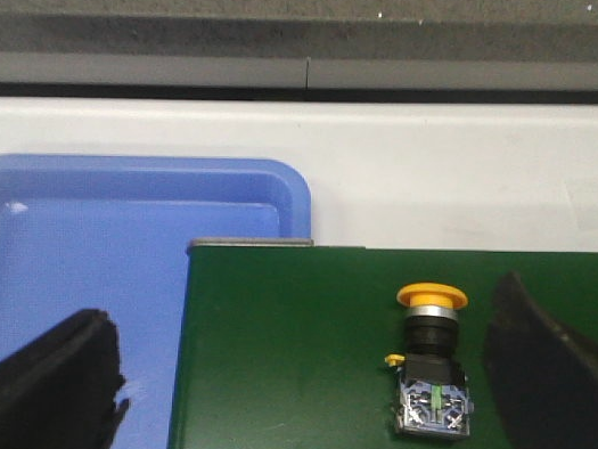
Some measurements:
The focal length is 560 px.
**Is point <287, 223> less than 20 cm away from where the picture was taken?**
Nope.

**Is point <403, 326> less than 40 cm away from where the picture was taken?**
Yep.

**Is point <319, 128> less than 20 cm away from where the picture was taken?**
Nope.

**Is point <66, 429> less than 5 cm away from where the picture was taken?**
Nope.

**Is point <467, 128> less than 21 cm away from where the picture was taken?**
Nope.

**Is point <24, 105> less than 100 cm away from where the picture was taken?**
Yep.

